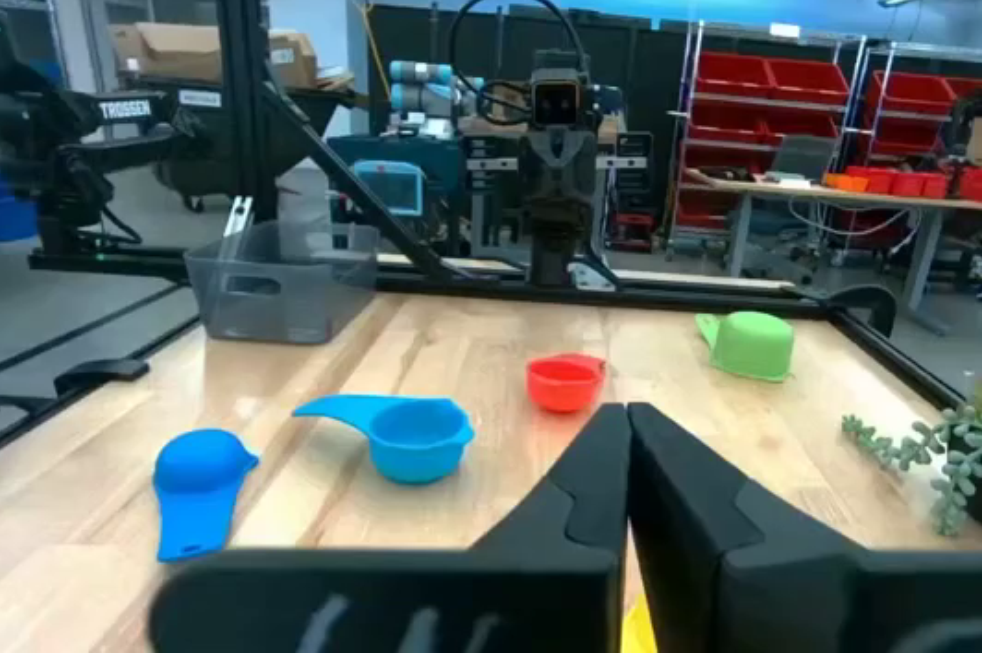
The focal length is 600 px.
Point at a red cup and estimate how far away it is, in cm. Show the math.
Position in the image: (567, 377)
Edges: (526, 383), (600, 383)
Apparent span = 600 - 526 = 74 px
Actual span ~ 5.9 cm
Distance = focal length * actual span / apparent span = 600 * 5.9 / 74 = 47.8 cm
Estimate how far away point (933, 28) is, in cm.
429.9
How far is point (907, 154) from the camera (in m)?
4.259
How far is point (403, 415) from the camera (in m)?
0.409
